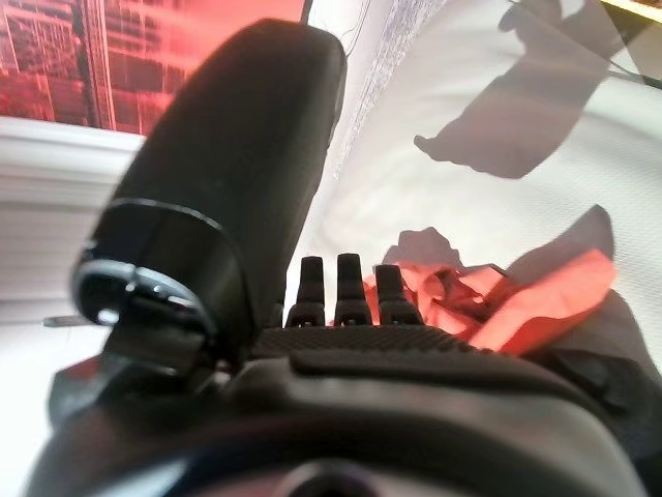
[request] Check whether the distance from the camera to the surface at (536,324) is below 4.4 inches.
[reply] no
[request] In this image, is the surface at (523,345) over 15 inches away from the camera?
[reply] no
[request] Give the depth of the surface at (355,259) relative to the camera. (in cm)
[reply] 14.7
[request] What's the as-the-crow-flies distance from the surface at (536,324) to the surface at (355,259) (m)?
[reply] 0.152
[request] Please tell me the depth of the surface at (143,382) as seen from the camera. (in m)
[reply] 0.054
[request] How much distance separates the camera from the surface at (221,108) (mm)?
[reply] 65
